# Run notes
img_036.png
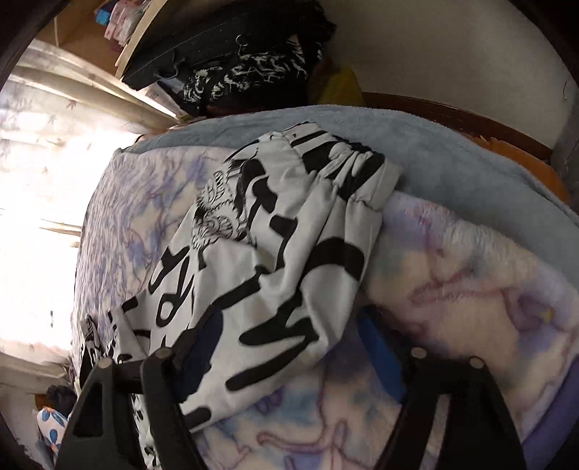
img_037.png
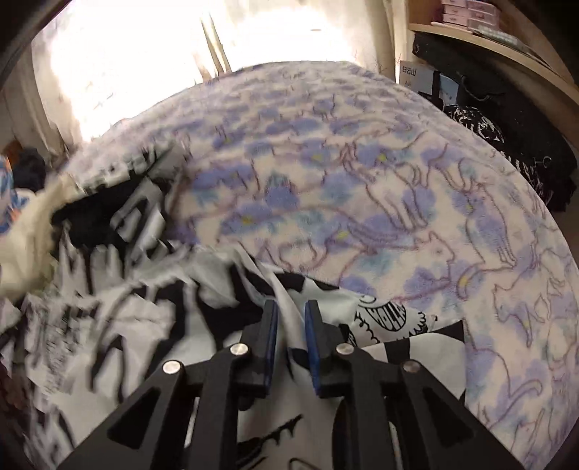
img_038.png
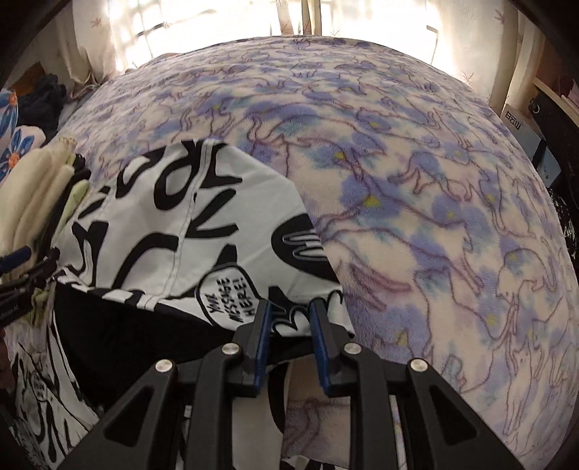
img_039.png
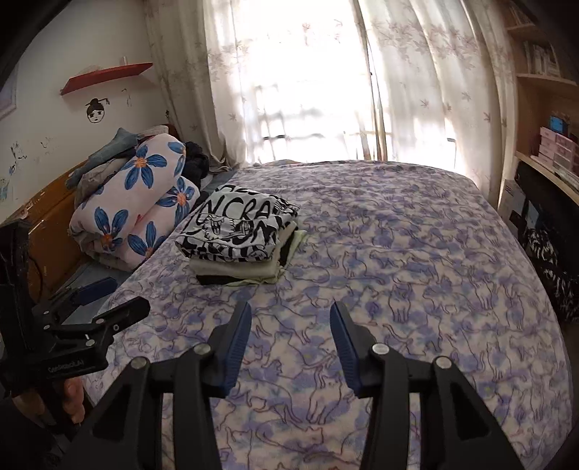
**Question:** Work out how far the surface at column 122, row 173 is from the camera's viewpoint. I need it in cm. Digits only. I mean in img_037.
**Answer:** 25.2

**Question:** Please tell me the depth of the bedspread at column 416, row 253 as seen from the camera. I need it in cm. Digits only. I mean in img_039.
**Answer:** 55.1

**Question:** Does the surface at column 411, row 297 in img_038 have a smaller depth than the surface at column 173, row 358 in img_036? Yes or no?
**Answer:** no

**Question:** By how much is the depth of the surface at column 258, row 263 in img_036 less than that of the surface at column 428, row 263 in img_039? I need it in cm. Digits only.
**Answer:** 37.9

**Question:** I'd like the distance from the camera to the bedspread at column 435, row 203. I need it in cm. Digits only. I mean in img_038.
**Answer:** 17.2

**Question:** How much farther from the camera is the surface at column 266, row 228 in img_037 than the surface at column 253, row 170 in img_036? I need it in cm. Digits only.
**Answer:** 5.4

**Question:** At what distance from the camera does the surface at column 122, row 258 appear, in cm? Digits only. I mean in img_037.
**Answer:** 19.9

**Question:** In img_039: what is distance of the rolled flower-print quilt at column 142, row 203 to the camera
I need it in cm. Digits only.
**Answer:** 71.4

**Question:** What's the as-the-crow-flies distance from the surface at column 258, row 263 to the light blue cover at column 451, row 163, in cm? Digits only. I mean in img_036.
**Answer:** 14.5

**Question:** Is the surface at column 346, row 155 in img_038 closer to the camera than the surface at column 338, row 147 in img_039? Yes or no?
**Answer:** yes

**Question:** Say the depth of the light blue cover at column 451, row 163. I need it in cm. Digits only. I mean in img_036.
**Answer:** 11.1

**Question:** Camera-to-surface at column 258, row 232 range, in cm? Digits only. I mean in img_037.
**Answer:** 20.4

